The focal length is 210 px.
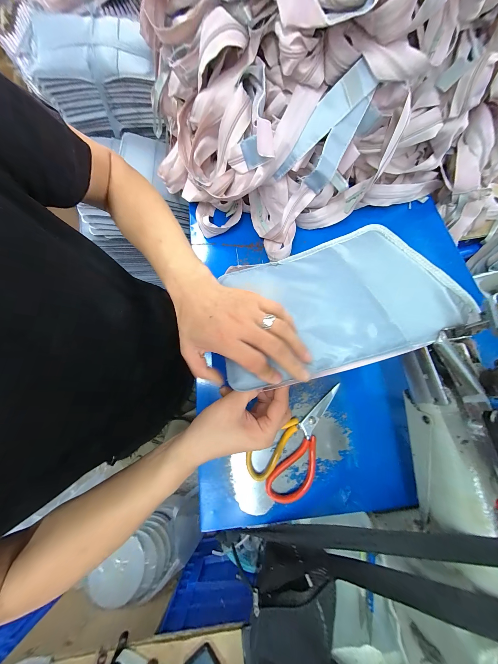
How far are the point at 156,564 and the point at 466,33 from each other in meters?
1.435

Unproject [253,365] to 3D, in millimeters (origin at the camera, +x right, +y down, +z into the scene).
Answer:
(4, 34, 216)

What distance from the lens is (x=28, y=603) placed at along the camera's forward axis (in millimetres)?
200

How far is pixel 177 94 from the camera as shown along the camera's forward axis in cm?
37.3

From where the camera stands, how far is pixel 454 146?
436 mm

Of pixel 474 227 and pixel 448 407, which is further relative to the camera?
pixel 474 227

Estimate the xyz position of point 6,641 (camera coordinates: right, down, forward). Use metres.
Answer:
(-0.708, 0.906, 0.612)

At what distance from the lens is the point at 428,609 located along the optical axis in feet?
0.659

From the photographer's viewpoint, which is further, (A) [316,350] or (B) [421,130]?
(B) [421,130]

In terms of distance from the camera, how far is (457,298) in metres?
0.245

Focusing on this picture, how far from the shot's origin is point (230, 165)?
370mm

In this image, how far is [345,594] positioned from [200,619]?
0.527 meters

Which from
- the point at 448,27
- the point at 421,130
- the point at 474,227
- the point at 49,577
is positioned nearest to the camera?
the point at 49,577

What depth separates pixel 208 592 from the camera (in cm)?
65.4

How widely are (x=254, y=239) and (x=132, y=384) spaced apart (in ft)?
1.176

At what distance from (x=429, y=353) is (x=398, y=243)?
180mm

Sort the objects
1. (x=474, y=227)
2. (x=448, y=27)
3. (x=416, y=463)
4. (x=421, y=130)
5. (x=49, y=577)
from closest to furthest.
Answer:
1. (x=49, y=577)
2. (x=416, y=463)
3. (x=448, y=27)
4. (x=421, y=130)
5. (x=474, y=227)

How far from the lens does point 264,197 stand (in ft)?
1.389

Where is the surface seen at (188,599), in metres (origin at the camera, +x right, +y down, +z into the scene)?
(-0.184, 0.817, 0.640)

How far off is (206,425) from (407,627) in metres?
0.351

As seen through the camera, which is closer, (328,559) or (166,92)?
(328,559)

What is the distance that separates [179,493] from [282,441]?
89.6cm

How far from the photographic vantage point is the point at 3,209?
15.1 centimetres
